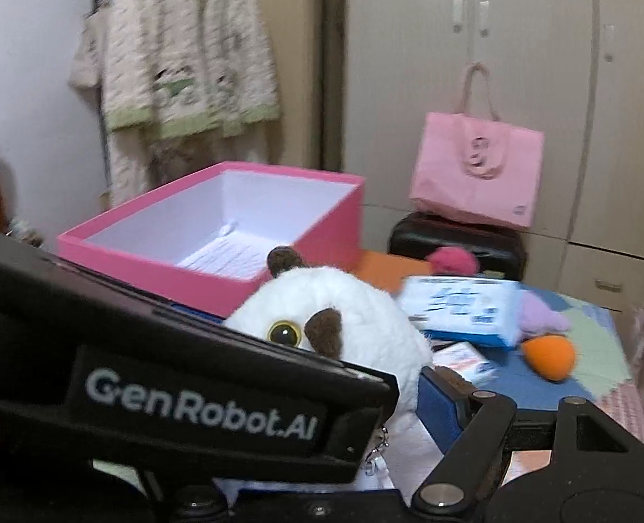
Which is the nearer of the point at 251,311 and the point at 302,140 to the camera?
the point at 251,311

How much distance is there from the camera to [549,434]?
0.274 ft

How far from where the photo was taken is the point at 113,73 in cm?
86.1

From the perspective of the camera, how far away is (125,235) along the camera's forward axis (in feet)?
1.31

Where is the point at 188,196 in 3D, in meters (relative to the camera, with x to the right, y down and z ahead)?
(-0.166, -0.081, 0.493)

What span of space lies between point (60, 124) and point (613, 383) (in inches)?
67.53

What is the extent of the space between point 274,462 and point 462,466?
33mm

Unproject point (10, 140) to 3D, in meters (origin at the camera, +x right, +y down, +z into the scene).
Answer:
(-1.091, -0.445, 1.111)

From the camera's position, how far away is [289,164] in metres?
1.41

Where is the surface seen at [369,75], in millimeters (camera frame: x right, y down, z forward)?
(135, -527, 1088)

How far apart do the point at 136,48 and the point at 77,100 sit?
66.6cm

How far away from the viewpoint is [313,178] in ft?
1.69

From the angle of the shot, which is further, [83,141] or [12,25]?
[83,141]

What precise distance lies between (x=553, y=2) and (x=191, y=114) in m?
1.03

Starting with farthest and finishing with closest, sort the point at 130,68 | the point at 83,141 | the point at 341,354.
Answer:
the point at 83,141 > the point at 130,68 > the point at 341,354

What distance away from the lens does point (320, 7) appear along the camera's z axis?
3.985 feet

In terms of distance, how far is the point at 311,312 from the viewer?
12.7cm

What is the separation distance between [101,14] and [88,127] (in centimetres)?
46.8

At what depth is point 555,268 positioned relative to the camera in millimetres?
1097

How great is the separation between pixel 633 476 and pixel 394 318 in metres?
0.10

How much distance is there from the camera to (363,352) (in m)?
0.12

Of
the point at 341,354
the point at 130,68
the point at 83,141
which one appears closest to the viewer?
the point at 341,354

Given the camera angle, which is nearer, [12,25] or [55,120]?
[12,25]
